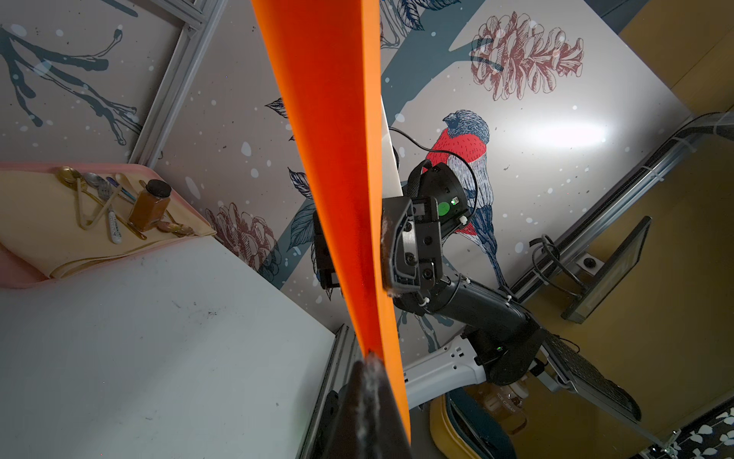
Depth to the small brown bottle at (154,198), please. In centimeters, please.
54.7 centimeters
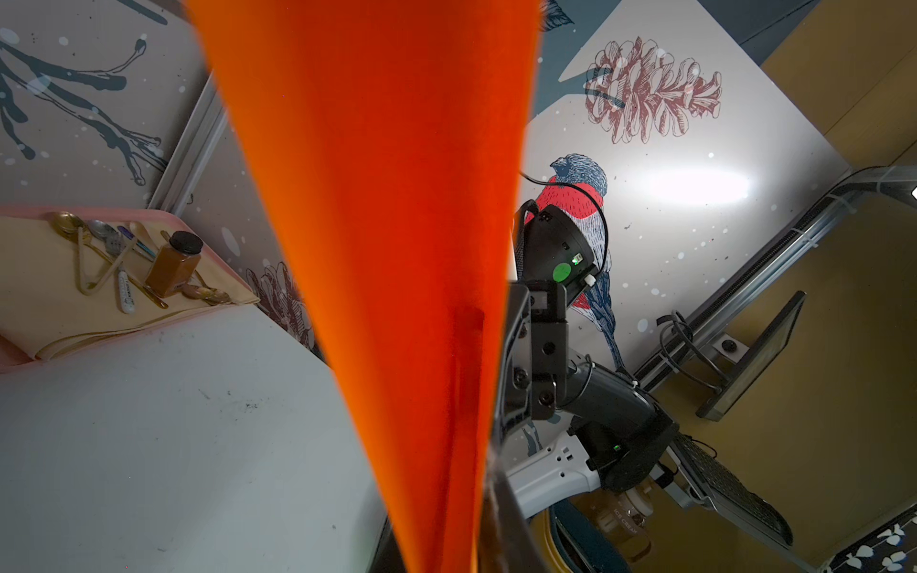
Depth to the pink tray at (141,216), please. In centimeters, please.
64.5 centimeters
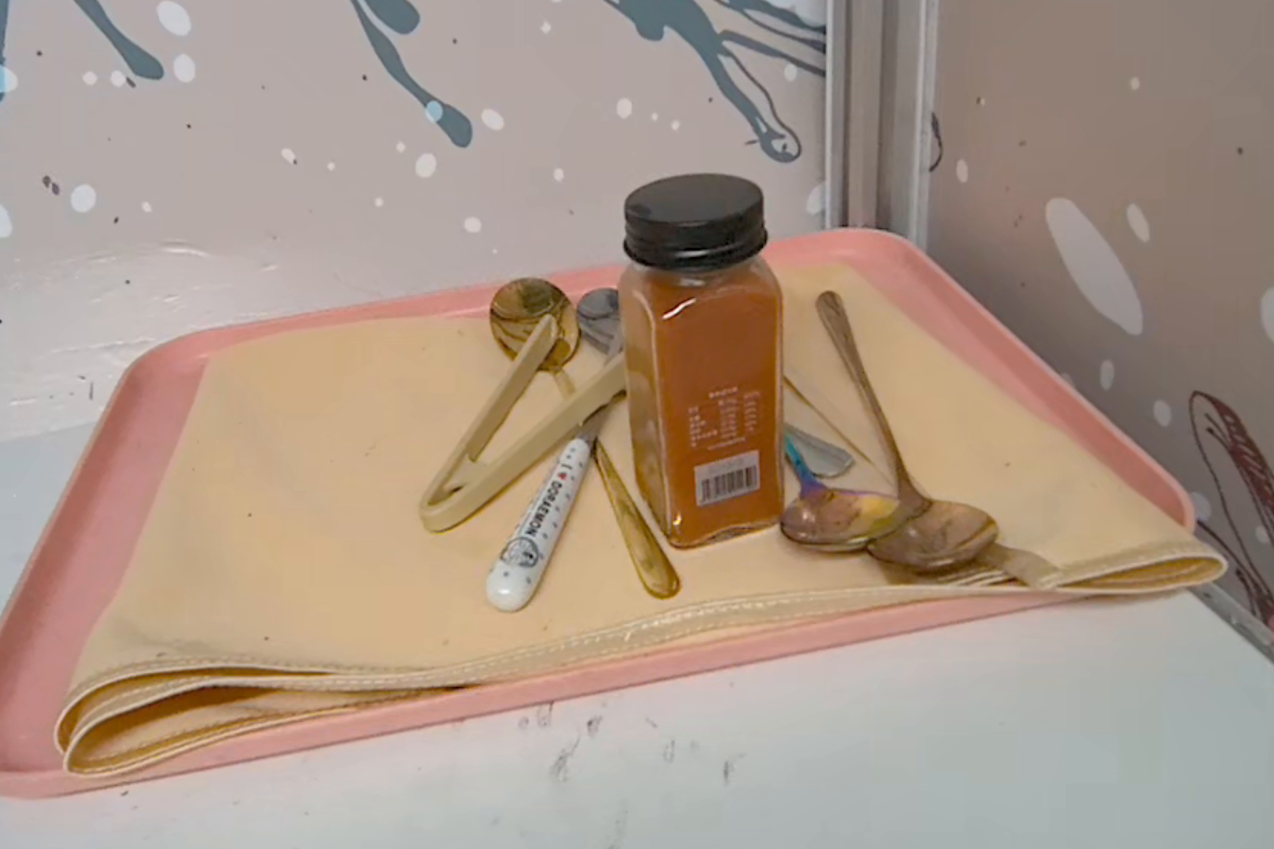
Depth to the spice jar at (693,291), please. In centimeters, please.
30.5 centimeters
